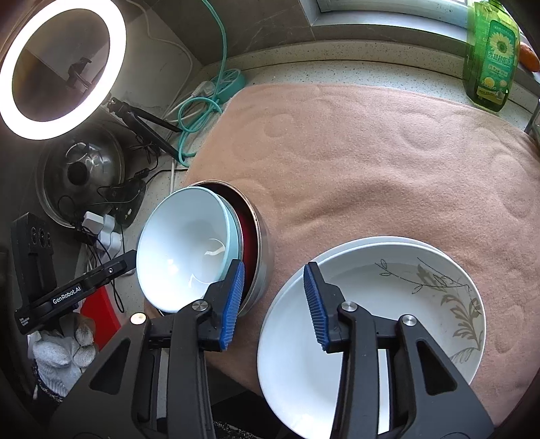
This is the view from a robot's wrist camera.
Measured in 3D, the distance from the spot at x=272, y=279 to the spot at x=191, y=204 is 11.0 cm.
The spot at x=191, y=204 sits 18.0 cm from the camera.
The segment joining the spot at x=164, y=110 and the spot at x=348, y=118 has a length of 46.2 cm.
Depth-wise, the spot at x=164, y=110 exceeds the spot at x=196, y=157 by 13.5 cm.
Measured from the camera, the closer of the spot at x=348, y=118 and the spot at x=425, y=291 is the spot at x=425, y=291.
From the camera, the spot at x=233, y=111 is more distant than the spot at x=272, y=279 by 11.8 cm.
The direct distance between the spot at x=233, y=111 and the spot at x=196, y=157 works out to 10.2 cm.
